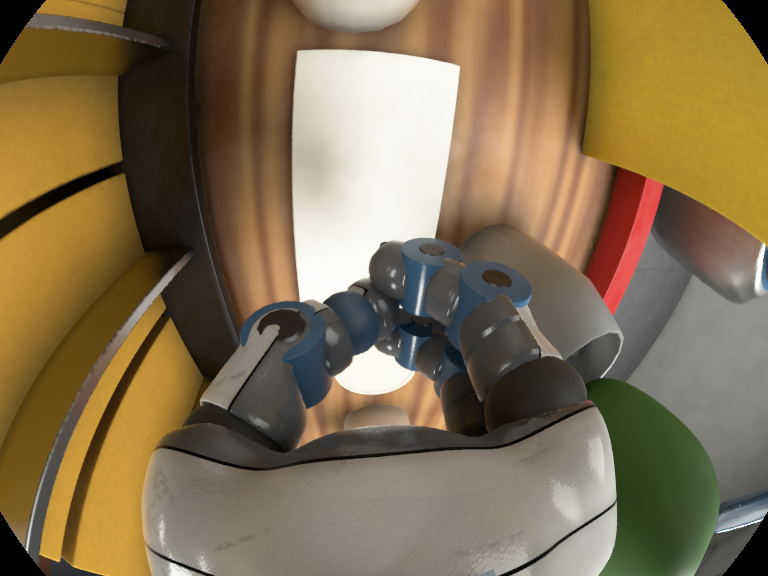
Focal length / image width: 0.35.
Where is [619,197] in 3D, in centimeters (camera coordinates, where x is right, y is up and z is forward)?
(27.3, 10.5, 21.3)

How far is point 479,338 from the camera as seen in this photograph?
2.49 inches

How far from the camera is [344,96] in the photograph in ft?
0.505

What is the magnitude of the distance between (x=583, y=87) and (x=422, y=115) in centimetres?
18.7

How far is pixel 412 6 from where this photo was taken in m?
0.114

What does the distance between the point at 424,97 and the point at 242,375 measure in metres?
0.201

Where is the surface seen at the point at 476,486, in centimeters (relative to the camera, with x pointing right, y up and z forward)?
(1.2, -2.6, 2.7)

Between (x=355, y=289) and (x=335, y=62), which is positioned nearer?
(x=355, y=289)

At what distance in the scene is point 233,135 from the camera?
0.167 metres

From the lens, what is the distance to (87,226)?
0.094 metres

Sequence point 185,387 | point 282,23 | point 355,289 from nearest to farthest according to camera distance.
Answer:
point 355,289, point 282,23, point 185,387

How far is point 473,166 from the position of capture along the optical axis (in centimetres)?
20.7

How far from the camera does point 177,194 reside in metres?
0.145

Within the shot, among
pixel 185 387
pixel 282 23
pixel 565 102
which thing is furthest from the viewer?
pixel 185 387

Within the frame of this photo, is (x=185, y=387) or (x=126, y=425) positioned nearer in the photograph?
(x=126, y=425)

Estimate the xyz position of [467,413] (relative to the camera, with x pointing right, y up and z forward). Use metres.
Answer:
(0.026, -0.039, 0.073)

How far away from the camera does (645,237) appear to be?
21.0cm

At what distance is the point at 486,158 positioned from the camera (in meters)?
0.203

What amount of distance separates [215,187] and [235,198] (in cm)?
2.2

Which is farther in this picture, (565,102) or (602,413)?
(565,102)

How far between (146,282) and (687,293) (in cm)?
407.3

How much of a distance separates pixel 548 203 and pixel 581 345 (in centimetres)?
17.3
